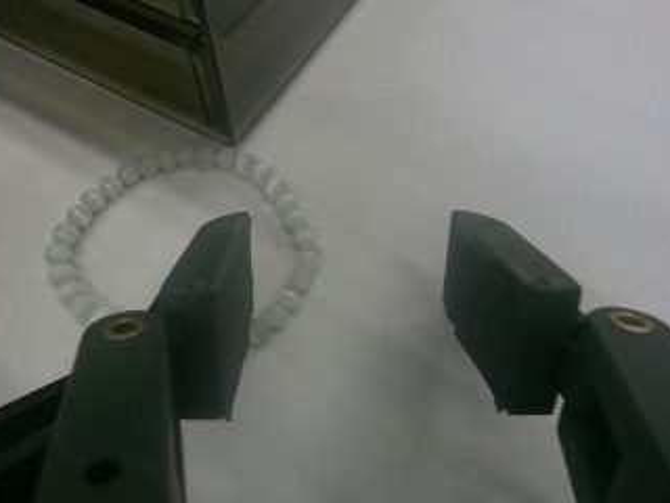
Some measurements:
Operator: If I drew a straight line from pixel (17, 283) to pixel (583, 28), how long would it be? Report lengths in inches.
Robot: 7.6 in
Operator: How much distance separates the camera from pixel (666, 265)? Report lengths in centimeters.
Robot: 12.2 cm
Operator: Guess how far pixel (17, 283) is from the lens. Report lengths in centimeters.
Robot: 11.0 cm
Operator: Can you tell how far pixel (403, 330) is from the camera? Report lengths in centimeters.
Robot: 11.0 cm
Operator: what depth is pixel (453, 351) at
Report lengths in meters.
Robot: 0.109 m
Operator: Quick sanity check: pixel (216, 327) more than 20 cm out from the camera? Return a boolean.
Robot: false
